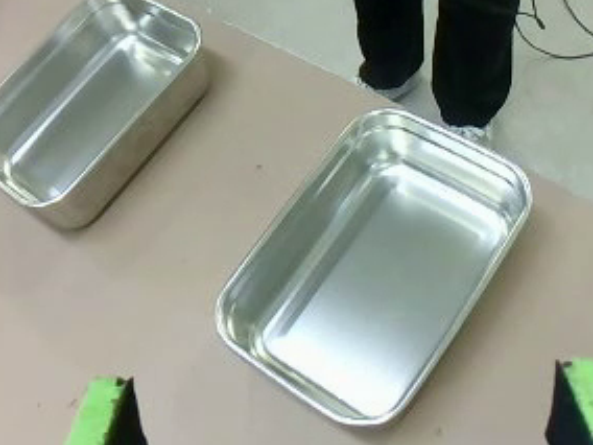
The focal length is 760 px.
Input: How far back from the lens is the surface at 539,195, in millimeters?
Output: About 492 mm.
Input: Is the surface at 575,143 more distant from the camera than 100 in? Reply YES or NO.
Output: NO.
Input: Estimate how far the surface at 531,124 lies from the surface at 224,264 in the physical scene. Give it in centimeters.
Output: About 118.5 cm.
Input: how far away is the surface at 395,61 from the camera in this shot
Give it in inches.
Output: About 59.5 in.
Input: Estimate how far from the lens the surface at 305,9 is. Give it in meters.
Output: About 1.816 m.
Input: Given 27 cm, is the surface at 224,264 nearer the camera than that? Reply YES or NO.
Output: NO.
